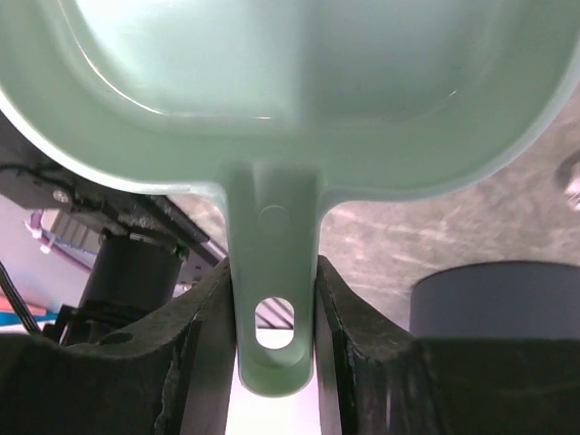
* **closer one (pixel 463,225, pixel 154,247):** Pixel 463,225
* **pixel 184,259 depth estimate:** 13in
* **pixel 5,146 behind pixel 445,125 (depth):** 5in
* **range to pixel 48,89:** 4in
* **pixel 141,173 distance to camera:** 4in
